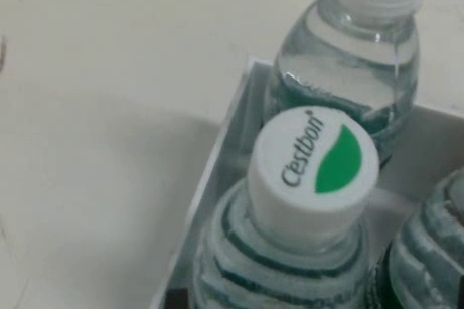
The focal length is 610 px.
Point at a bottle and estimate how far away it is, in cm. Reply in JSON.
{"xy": [310, 180], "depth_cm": 14.5}
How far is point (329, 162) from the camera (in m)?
0.15
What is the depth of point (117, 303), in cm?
32.5
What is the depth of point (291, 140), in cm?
15.0
